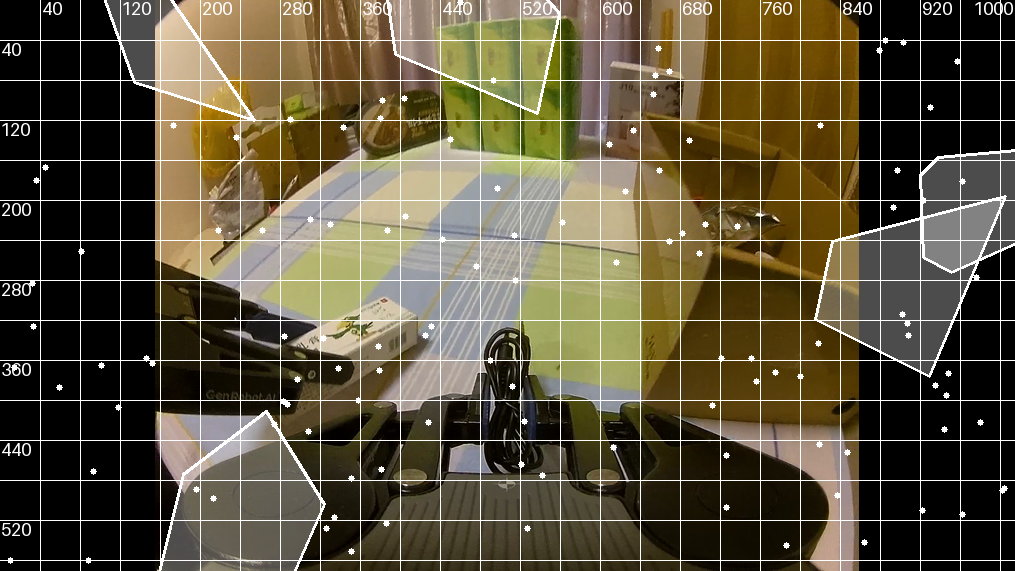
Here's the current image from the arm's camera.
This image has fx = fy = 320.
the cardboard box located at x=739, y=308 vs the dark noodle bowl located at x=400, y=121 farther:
the dark noodle bowl
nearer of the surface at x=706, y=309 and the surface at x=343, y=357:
the surface at x=706, y=309
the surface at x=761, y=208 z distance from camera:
359 millimetres
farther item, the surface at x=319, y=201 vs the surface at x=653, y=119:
the surface at x=319, y=201
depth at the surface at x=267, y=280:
329 millimetres
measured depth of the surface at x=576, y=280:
306 millimetres
